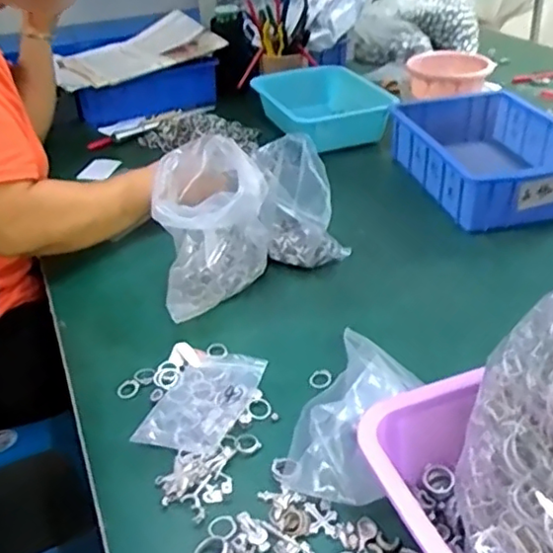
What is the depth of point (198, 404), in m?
0.540
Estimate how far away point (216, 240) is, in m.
0.628
